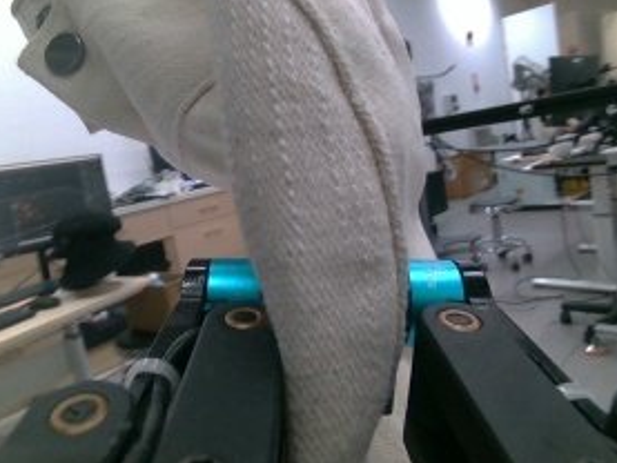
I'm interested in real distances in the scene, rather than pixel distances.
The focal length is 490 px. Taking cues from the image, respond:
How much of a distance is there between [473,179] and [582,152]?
10.623 feet

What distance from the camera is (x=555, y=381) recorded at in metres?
0.07

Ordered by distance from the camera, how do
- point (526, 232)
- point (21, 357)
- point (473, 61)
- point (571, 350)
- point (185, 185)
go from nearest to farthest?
point (21, 357)
point (571, 350)
point (185, 185)
point (526, 232)
point (473, 61)

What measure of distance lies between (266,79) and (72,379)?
2.09 metres

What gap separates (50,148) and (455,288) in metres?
3.27

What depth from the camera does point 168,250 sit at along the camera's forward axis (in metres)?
2.85

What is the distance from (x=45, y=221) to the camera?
1.73 metres

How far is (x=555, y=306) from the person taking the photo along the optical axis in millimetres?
2490

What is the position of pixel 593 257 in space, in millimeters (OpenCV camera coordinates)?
(1729, 154, 3052)

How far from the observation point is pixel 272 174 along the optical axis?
2.68 inches

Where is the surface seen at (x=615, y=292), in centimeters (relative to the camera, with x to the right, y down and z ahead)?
(142.6, 28.4, 234.2)

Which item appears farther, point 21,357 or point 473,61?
point 473,61

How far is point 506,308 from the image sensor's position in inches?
101.25

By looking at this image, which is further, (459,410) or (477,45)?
(477,45)

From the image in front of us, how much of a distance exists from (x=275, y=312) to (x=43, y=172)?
1.95 metres

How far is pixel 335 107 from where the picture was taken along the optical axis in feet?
0.23

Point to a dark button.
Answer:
[65, 56]

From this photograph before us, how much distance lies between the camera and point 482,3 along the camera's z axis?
526.1cm
